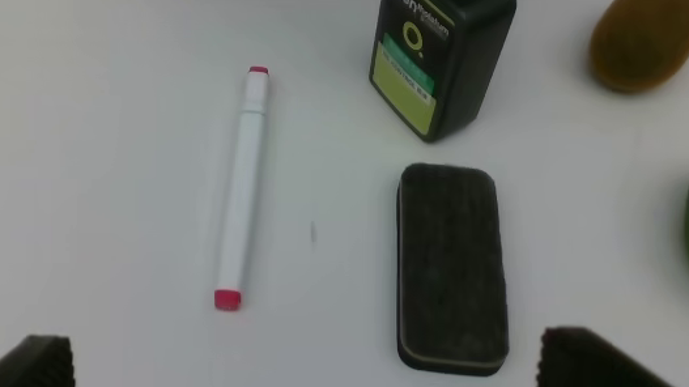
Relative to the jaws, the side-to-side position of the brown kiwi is 20.4 cm to the right.
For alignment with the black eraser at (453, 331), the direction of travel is right.
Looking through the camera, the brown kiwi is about 45.5 cm away.
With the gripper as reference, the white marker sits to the left.
